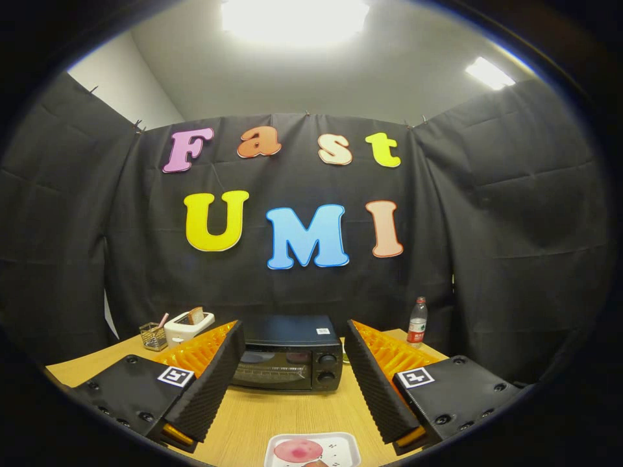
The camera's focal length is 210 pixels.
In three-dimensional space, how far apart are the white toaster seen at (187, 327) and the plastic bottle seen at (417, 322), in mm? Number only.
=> 710
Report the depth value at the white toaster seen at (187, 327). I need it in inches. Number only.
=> 18.6
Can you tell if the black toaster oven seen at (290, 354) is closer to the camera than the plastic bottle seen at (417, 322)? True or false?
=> True.
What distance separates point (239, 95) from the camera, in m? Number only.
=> 1.639
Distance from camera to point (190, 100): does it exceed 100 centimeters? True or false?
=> True.
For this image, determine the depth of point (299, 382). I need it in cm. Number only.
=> 34.6
